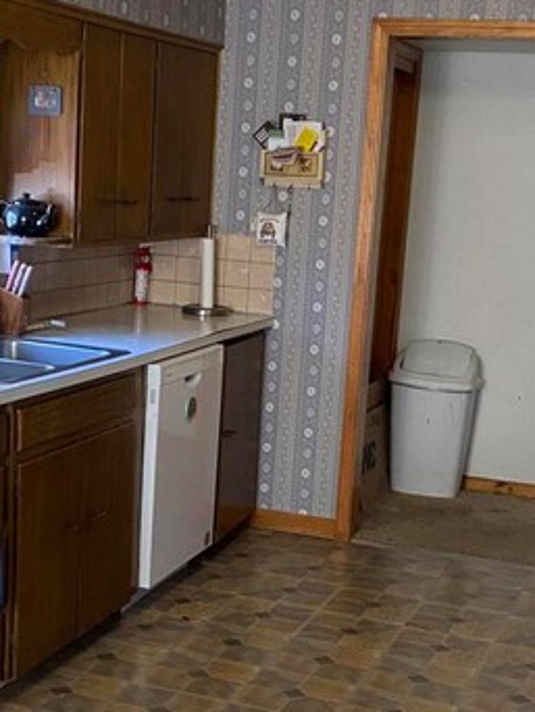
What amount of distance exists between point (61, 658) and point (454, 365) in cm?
313

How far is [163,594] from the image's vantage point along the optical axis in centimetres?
487

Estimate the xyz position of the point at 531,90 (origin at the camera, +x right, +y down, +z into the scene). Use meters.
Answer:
(1.26, -1.27, 6.65)

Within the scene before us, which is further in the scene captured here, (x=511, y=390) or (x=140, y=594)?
(x=511, y=390)

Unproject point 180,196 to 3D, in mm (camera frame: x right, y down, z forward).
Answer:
(-356, -640, 5519)

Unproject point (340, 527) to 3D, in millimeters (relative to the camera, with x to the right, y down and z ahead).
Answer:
(310, 735, 5776)

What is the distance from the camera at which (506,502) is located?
22.0 feet

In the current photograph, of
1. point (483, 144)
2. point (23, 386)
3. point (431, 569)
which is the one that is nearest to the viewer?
point (23, 386)

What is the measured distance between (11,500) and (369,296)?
2.41 metres

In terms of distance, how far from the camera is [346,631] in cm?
462

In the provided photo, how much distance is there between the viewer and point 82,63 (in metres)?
4.65

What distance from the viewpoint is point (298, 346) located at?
227 inches

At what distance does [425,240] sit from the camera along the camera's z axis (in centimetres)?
692

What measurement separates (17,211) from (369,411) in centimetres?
247

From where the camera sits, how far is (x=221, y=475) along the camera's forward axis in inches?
209

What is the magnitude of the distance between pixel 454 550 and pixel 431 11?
7.23 ft

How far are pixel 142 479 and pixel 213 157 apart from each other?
5.93 feet

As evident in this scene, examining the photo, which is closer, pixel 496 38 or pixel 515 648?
pixel 515 648

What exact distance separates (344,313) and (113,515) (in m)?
1.73

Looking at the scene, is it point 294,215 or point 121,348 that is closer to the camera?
point 121,348

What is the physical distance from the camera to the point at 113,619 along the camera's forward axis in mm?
4544

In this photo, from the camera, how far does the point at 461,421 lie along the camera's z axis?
21.8ft

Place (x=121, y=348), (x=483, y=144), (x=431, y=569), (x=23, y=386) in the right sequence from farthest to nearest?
(x=483, y=144) > (x=431, y=569) > (x=121, y=348) > (x=23, y=386)
